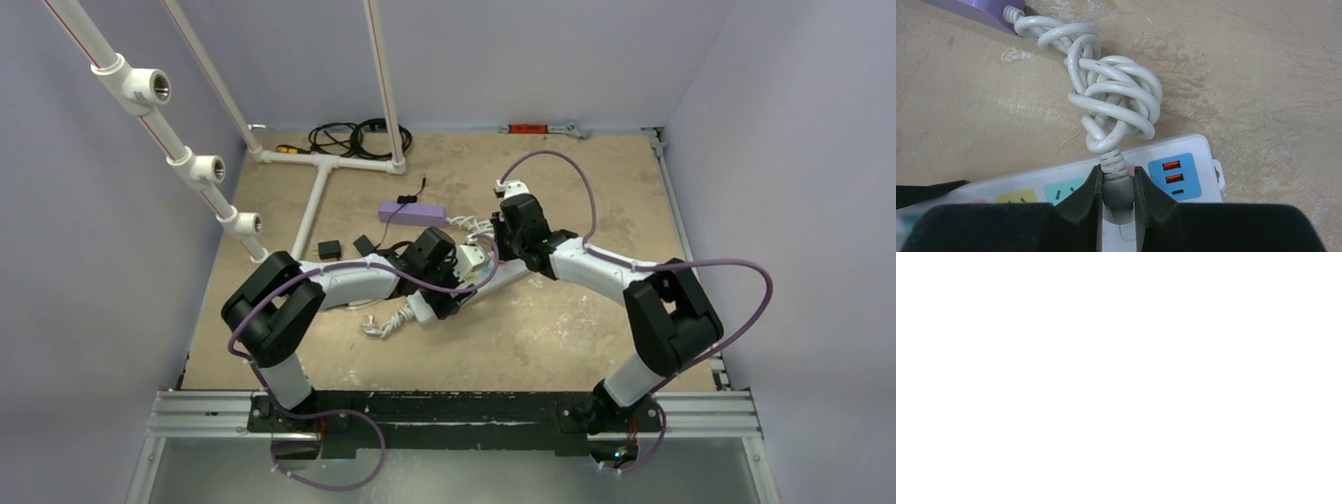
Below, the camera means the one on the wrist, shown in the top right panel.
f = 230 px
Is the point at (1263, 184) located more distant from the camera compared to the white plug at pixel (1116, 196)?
yes

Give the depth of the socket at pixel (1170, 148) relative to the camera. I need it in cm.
17.5 centimetres.

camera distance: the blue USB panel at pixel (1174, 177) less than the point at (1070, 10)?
yes

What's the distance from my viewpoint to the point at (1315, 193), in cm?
Depth: 19.2 centimetres.

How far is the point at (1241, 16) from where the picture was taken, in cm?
It's 19.4 centimetres away.

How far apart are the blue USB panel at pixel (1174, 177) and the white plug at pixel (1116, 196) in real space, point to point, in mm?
Estimated: 92 millimetres.

